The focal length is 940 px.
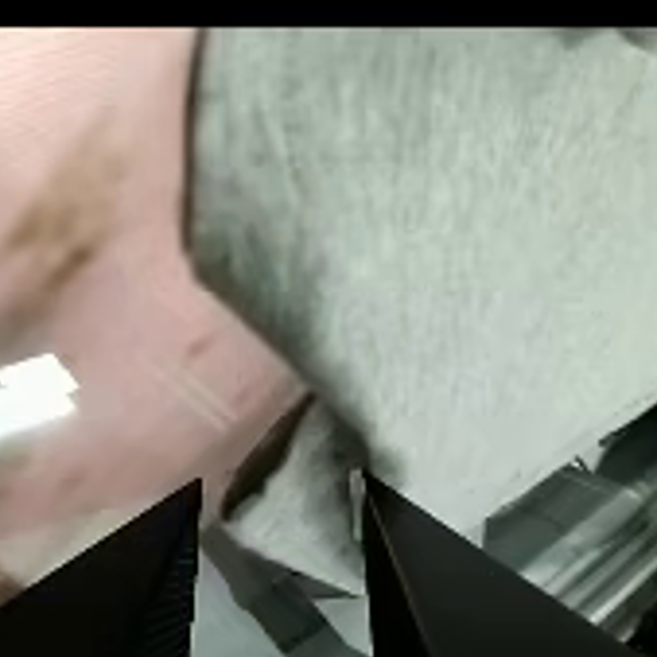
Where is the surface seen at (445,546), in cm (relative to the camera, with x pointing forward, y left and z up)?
(13.0, -1.6, -3.0)

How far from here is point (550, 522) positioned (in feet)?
1.500

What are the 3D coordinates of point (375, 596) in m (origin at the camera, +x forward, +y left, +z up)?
(0.144, -0.007, -0.042)

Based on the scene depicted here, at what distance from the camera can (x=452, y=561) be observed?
12.6 centimetres

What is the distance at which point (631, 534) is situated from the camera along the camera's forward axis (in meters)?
0.574

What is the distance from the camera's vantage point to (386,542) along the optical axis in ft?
0.434

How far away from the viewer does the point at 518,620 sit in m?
0.110

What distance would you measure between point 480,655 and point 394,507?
1.68 inches

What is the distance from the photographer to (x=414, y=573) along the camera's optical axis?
124mm

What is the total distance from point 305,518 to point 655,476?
0.399m

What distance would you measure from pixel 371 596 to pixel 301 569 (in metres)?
0.071

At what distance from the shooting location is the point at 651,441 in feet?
1.674

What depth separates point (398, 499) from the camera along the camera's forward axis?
148 mm

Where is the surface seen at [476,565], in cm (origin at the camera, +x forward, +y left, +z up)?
(12.4, -2.0, -3.2)

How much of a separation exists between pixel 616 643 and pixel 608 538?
0.462 meters

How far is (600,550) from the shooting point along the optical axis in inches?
21.24
